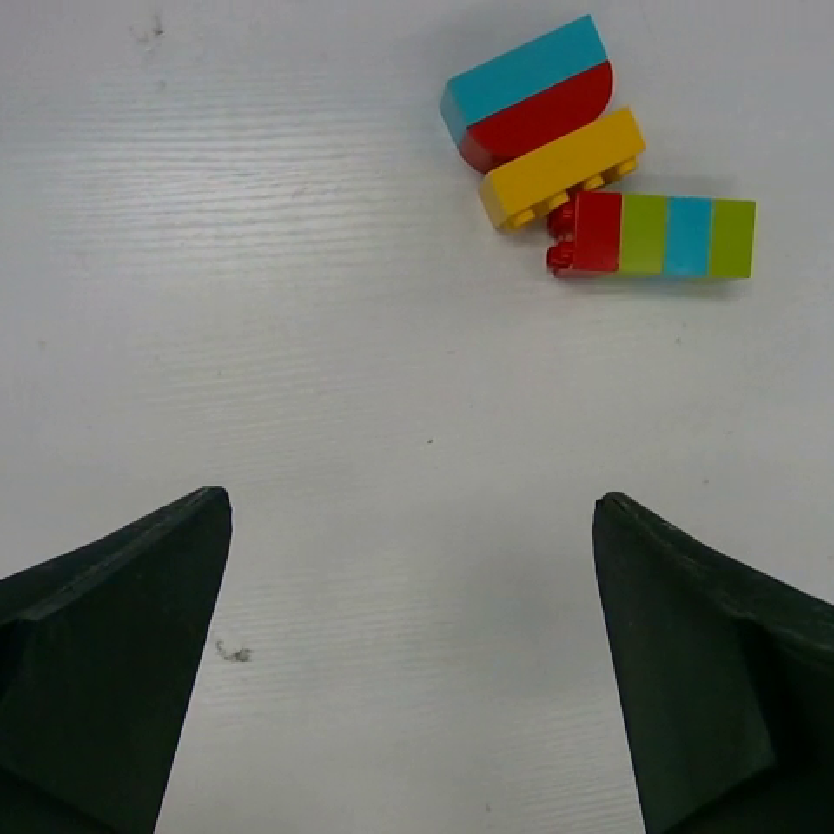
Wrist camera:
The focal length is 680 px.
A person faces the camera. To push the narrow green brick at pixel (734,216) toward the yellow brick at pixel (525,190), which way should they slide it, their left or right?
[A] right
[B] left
A
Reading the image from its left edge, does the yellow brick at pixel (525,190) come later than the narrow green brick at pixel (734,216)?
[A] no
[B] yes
A
